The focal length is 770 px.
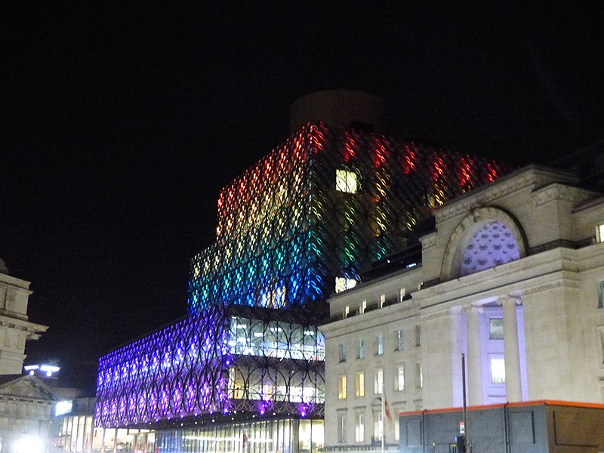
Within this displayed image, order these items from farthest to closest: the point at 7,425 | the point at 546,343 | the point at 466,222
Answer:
1. the point at 7,425
2. the point at 466,222
3. the point at 546,343

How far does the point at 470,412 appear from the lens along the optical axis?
1754 inches

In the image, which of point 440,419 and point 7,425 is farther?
point 7,425

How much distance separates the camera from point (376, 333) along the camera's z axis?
7819cm

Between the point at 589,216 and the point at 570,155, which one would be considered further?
the point at 570,155

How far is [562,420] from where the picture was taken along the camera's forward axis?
4072 cm

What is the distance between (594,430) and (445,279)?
972 inches

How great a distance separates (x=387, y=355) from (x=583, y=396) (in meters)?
25.7

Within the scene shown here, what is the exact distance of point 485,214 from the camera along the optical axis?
203 ft

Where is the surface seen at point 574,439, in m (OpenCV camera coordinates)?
(14.51, 11.34, 40.78)

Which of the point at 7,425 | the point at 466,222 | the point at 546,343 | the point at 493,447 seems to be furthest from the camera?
the point at 7,425

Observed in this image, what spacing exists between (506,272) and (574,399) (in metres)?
10.9

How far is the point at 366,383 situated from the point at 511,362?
22.9m

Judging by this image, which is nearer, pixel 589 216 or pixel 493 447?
pixel 493 447

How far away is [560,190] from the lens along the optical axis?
184ft

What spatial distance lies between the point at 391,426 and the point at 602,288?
85.7 feet

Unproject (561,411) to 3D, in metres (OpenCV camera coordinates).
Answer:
(13.80, 9.82, 40.81)

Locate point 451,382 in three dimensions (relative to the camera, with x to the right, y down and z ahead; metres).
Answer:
(12.20, 12.76, 62.78)

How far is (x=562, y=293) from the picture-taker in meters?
54.0

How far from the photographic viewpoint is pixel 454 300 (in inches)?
2512

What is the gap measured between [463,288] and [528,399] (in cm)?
1057

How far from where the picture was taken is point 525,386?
2313 inches

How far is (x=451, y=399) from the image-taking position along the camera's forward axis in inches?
2447
